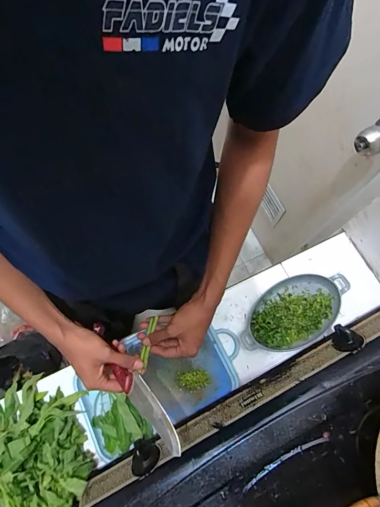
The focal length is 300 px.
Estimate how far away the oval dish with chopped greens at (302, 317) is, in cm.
63.6
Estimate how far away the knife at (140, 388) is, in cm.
46.6
